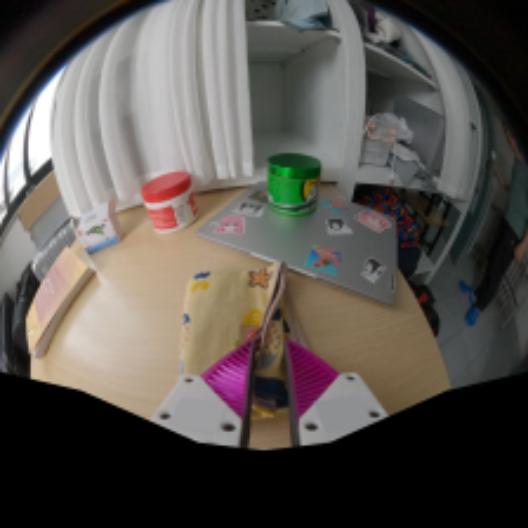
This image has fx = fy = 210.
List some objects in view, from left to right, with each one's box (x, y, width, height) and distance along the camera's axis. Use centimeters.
small white box: [75, 200, 48, 55]; 30.7 cm
white jar with red lid: [141, 172, 57, 61]; 30.4 cm
silver laptop: [198, 184, 200, 120]; 28.8 cm
green jar: [269, 153, 52, 64]; 29.6 cm
gray storage box: [361, 137, 30, 28]; 44.9 cm
clear plastic bag: [365, 113, 47, 31]; 38.9 cm

